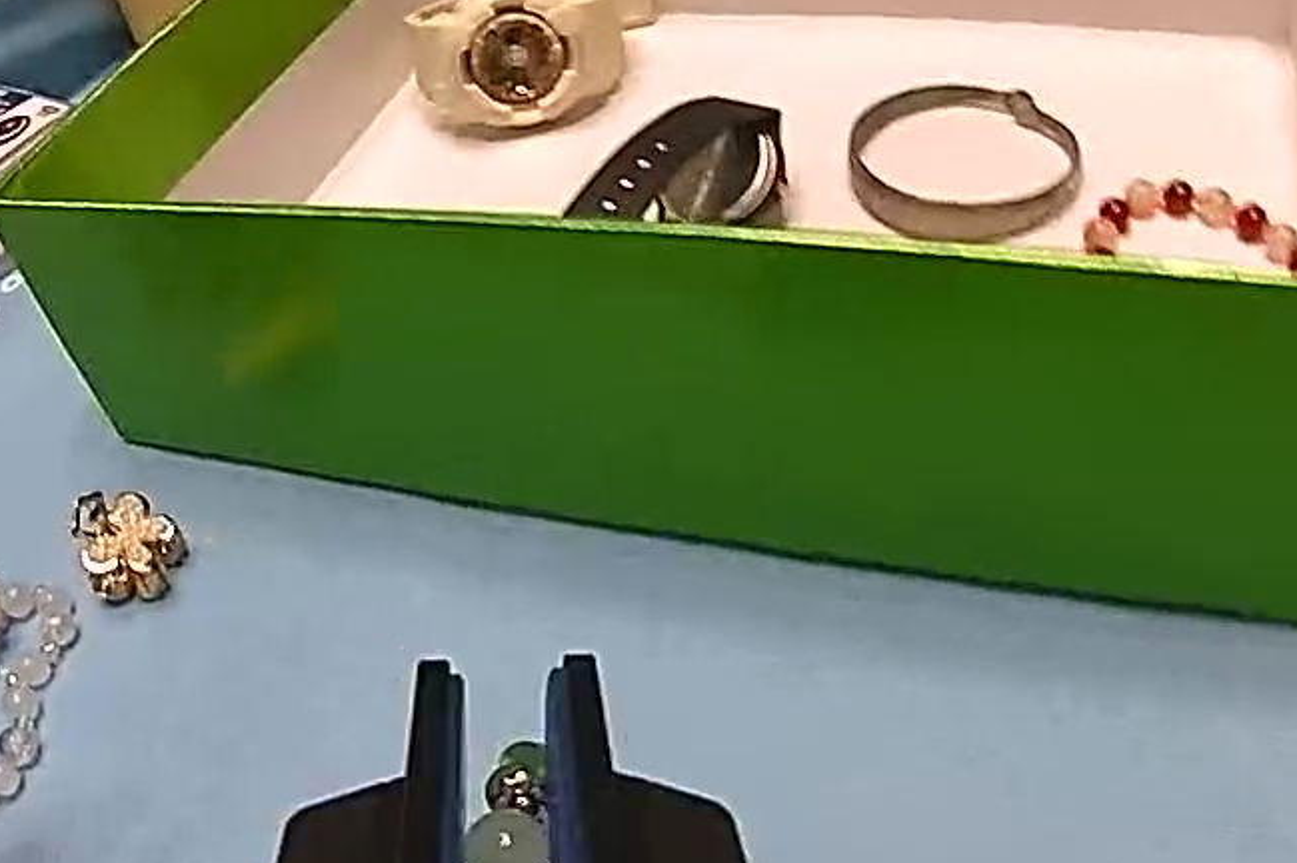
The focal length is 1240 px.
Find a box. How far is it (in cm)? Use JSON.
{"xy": [270, 268], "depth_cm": 21.6}
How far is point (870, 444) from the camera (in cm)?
18.8
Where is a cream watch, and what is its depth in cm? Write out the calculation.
Location: (526, 52)
Edges: (414, 63), (625, 42)
Apparent size = sqrt((625 - 414)**2 + (63 - 42)**2) = 212 px
Actual size ~ 6.0 cm
Distance from the camera = focal length * actual size / apparent size = 1240 * 6.0 / 212 = 35.1 cm
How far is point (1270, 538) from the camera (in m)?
0.165
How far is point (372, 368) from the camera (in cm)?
22.6
